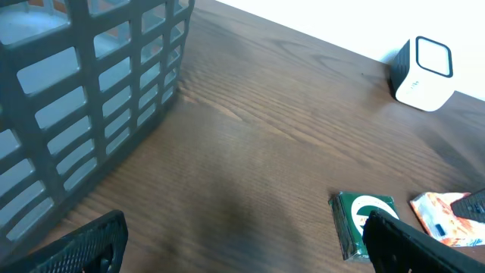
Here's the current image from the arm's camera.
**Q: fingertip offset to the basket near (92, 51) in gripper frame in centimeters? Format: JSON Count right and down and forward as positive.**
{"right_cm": -7.3, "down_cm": -5.7, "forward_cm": 5.4}

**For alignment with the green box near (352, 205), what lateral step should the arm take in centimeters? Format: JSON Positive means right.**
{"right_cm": 10.9}

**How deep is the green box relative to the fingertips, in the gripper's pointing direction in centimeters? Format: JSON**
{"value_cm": 12.1}

